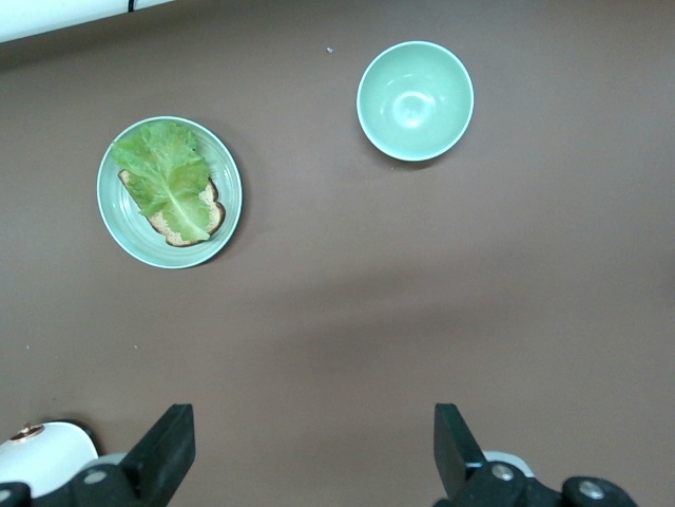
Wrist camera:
Query: Edge to edge, how wide is the mint-green bowl @ <416, 90>? A rough figure will do. Reply in plain English.
Result: To fit around the mint-green bowl @ <416, 90>, the fingers should spread 14 cm.
